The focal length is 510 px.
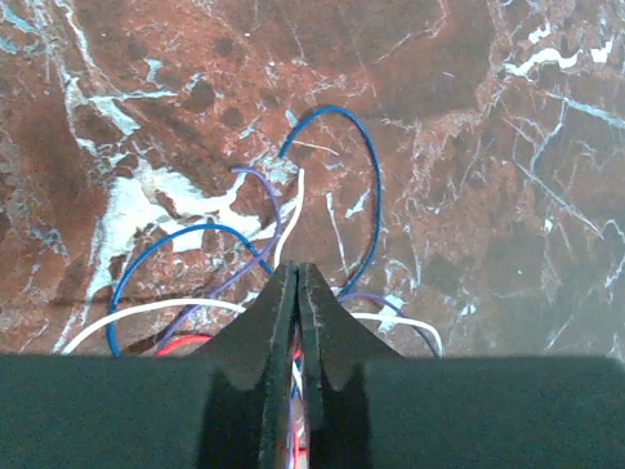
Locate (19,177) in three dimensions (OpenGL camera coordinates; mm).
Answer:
(-90, 18, -151)

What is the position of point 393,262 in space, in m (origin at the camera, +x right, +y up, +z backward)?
(0.041, -0.014, -0.256)

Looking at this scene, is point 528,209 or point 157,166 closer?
point 157,166

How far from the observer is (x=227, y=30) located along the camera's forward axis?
0.20m

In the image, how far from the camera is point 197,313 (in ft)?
0.61

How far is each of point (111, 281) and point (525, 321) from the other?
0.874ft

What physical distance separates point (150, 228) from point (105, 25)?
0.07m

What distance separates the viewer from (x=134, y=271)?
6.81 inches

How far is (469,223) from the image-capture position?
298mm

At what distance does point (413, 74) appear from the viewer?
0.888 feet

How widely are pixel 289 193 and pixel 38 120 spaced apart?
0.10 meters

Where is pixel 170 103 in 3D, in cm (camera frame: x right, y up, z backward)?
(-5.2, 4.8, -18.2)

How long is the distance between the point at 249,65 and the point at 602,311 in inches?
13.84

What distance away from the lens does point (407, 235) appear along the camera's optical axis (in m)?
0.26

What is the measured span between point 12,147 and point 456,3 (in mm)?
260

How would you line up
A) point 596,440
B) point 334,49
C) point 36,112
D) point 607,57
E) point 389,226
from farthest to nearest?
point 607,57, point 389,226, point 334,49, point 36,112, point 596,440

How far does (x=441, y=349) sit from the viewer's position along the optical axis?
0.910ft

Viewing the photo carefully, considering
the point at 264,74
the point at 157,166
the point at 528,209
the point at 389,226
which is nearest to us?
the point at 157,166

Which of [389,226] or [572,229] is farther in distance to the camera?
[572,229]

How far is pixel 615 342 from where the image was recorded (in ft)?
1.38

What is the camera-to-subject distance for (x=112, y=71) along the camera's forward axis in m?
0.17

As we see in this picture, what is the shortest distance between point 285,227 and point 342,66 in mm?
85

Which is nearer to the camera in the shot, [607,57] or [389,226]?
[389,226]
